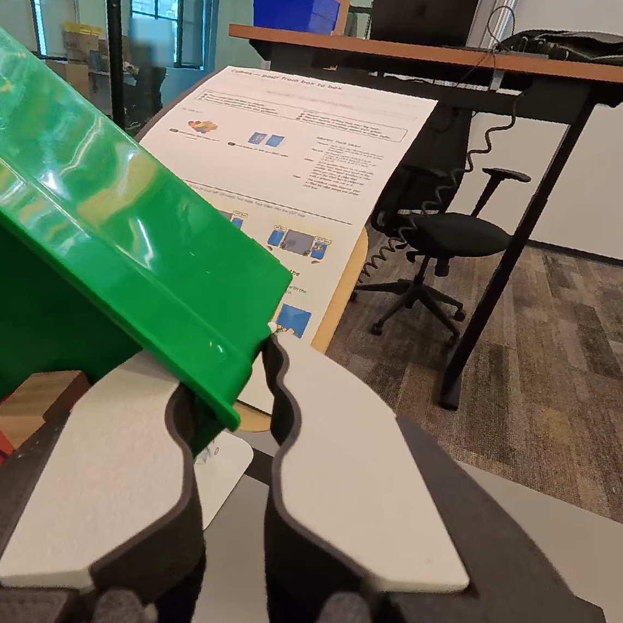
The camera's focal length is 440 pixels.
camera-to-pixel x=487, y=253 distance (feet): 7
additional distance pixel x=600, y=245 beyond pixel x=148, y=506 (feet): 14
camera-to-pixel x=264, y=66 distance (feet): 13
